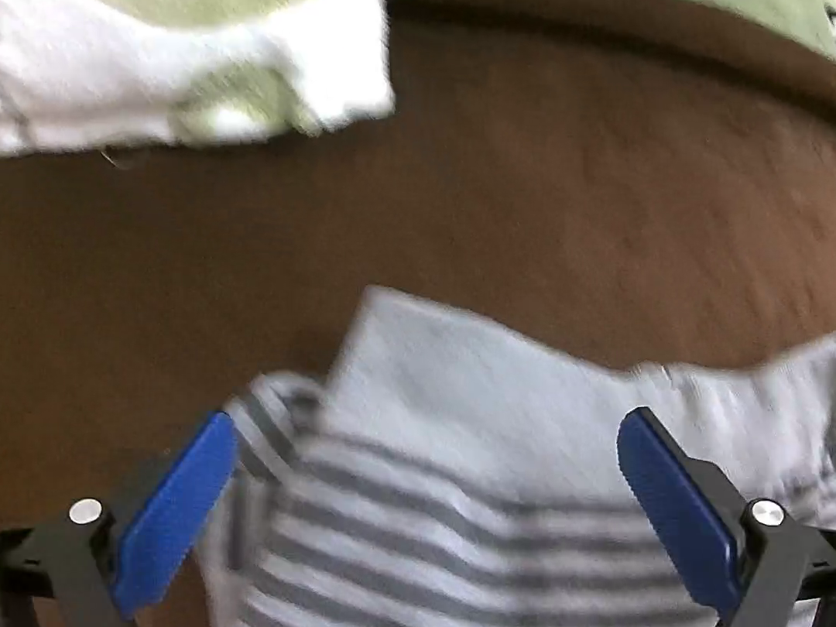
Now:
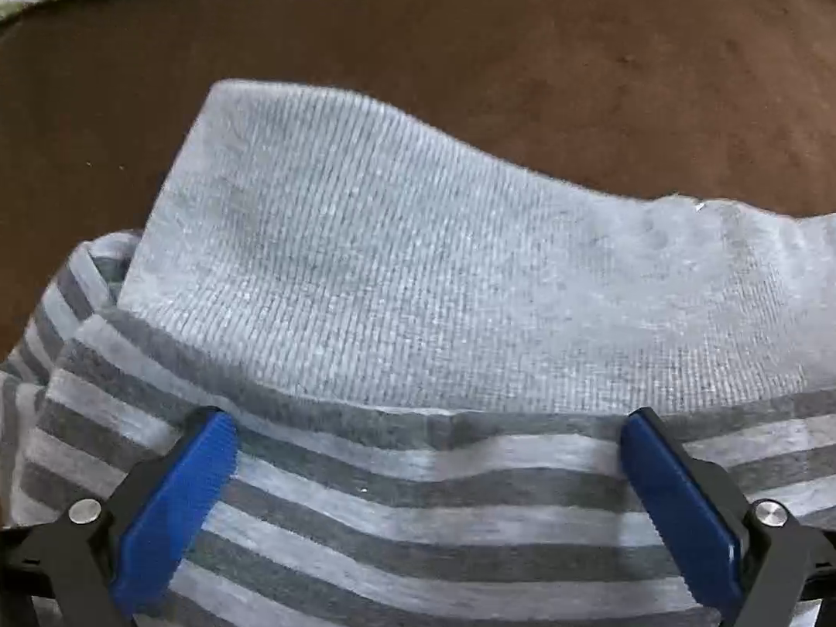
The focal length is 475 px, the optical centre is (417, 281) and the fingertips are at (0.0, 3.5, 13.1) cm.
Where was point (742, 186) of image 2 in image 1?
[708, 342]
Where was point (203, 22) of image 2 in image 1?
[320, 198]
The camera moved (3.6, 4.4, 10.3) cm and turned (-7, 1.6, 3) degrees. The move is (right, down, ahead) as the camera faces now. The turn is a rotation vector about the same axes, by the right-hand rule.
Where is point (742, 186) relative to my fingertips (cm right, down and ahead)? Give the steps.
Same point in image 1: (708, 342)
Lens distortion: too large to triangulate
Depth by eye ≈ 20.0 cm
Right of the camera ≈ 16.8 cm
Down from the camera ≈ -5.0 cm
Offset = (right, down, depth) − fingertips = (16.8, -5.0, 20.0) − (0.0, 3.5, 13.1) = (16.8, -8.5, 6.9) cm
Is that point where the fingertips would close? no
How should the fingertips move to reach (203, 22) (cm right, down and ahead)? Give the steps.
Same point in image 1: (320, 198)
Lens distortion: too large to triangulate
Depth by eye ≈ 20.3 cm
Right of the camera ≈ -11.2 cm
Down from the camera ≈ -13.6 cm
Offset = (right, down, depth) − fingertips = (-11.2, -13.6, 20.3) − (0.0, 3.5, 13.1) = (-11.2, -17.1, 7.2) cm
Is that point where the fingertips would close? no
